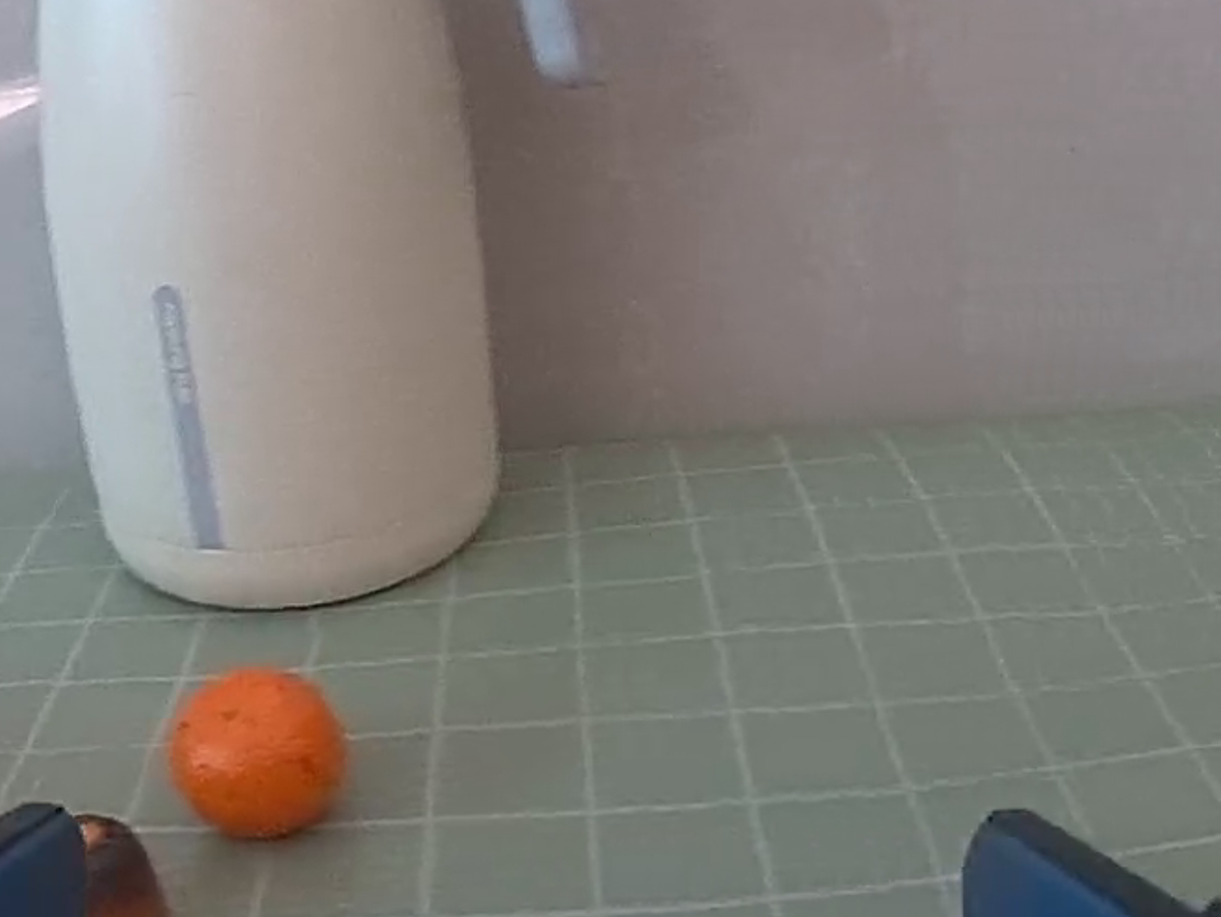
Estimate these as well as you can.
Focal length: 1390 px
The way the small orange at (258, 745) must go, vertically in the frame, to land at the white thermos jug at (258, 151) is up.
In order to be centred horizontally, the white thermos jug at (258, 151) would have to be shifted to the right.
